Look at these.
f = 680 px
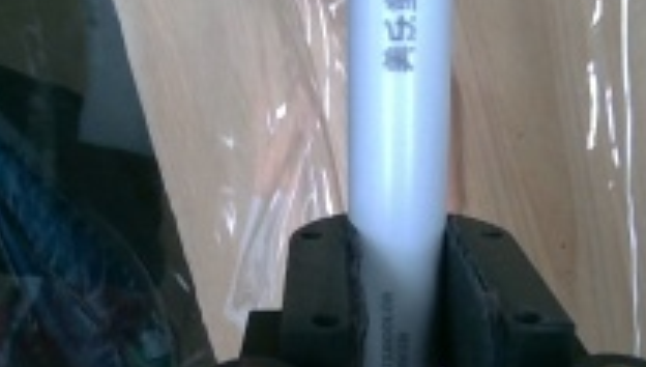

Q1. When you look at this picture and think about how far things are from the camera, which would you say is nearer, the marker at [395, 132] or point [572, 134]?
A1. The marker at [395, 132].

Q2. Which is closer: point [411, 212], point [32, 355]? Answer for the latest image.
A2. Point [411, 212].

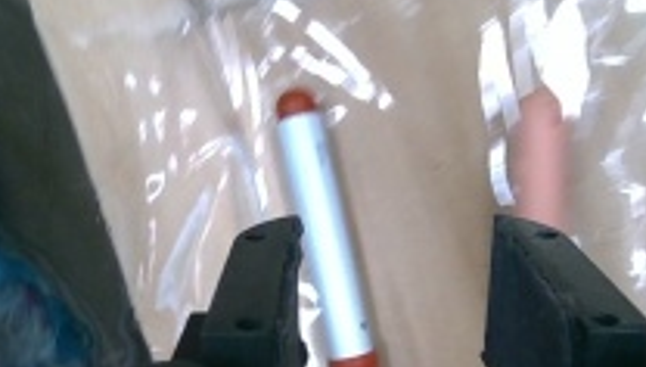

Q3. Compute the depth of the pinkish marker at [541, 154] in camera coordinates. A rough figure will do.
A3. Around 0.22 m.

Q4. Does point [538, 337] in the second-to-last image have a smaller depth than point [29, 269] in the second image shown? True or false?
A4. True.

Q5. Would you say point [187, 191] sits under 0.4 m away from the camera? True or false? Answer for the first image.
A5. True.

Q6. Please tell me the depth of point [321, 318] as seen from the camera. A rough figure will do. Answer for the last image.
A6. Around 0.23 m.

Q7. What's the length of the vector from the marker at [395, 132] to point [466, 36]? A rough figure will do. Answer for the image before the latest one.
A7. Around 0.12 m.

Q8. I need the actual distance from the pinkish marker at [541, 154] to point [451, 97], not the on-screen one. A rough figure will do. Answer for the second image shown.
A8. Around 0.03 m.

